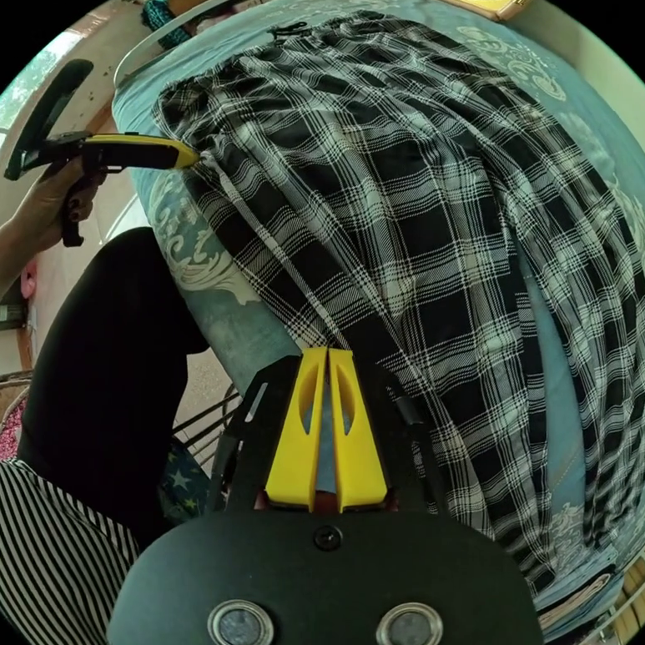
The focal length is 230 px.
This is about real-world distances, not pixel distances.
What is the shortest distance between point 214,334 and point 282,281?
0.307ft

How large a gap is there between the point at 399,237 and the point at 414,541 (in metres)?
0.23

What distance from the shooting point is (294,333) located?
23.1 centimetres

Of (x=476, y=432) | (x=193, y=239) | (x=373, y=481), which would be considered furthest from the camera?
(x=193, y=239)

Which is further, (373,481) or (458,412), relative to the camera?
(458,412)

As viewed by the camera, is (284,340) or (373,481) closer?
(373,481)

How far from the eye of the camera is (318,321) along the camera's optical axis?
0.23m

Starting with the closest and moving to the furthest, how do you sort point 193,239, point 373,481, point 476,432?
point 373,481 < point 476,432 < point 193,239

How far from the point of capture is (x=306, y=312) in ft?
0.76

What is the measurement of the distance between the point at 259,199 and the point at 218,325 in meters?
0.14

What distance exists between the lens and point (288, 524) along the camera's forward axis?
0.04 m

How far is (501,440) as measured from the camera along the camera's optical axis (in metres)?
0.20

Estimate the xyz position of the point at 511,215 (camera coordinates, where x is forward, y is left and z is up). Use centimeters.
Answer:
(19.3, -20.1, 12.5)

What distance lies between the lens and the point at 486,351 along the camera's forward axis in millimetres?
206

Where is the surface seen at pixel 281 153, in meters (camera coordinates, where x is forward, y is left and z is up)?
(0.230, 0.046, 0.192)

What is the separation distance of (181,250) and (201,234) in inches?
1.29

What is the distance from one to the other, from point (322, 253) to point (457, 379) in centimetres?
18.3

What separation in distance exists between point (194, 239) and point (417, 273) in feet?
0.82

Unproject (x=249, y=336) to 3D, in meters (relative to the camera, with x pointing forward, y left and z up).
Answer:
(0.231, 0.074, -0.013)

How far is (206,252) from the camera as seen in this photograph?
247 mm

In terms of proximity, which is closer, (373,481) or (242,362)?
(373,481)

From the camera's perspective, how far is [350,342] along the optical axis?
0.705 ft

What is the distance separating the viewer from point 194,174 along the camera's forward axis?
24.8cm
